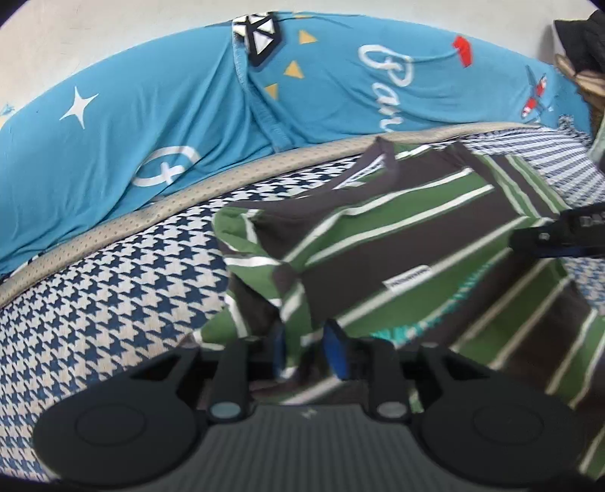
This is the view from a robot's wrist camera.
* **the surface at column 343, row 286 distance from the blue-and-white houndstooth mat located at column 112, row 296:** 19.1 cm
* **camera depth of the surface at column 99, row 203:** 23.9 cm
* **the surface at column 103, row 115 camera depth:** 19.9 cm
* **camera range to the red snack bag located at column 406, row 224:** no red snack bag visible
